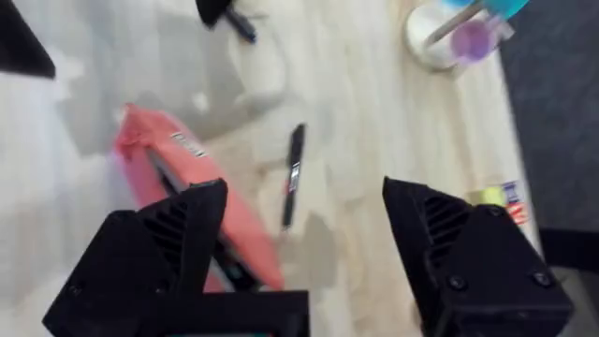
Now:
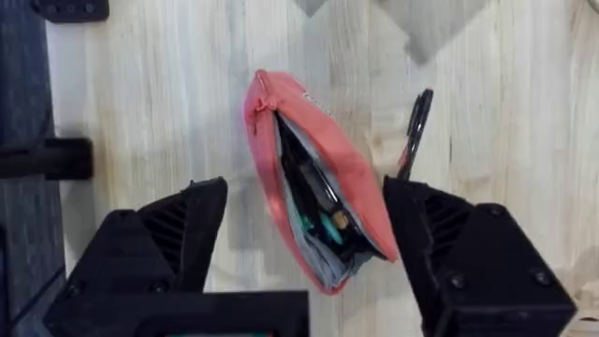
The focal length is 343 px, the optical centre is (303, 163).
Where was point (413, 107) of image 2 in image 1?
[290, 141]
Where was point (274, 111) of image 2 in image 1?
[148, 146]
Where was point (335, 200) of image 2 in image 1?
[223, 234]
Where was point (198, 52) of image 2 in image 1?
[66, 97]
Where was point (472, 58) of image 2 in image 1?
[334, 97]
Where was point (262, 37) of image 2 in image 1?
[138, 82]
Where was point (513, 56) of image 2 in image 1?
[366, 95]
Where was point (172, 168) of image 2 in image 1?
[34, 222]
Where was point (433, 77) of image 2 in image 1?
[304, 113]
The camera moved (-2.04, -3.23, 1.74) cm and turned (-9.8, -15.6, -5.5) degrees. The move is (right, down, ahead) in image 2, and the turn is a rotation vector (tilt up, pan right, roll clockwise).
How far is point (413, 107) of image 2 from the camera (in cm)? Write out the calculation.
Same point in image 1: (290, 141)
Lens distortion: small
With the camera's turn undone = (290, 141) rotated by (9.8, 15.6, 5.5) degrees = (391, 82)
Disparity in y = 82 - 107 = -25 px
Pixels from centre = 82 - 163 = -81 px
Depth = (focal length * move down - pixels from centre * move ahead) / disparity = (343 * (-3.23) - (-81) * 1.74) / (-25) = (-1107.89 - (-140.94)) / (-25) = -966.95 / (-25) = 38.7 cm
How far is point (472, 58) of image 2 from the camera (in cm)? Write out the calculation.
Same point in image 1: (334, 97)
Lens distortion: small
With the camera's turn undone = (334, 97) rotated by (9.8, 15.6, 5.5) degrees = (448, 35)
Disparity in x = 448 - 472 = -24 px
Pixels from centre = 448 - 303 = 145 px
Depth = (focal length * move right - pixels from centre * move ahead) / disparity = (343 * (-2.04) - 145 * 1.74) / (-24) = (-699.72 - 252.3) / (-24) = -952.02 / (-24) = 39.7 cm
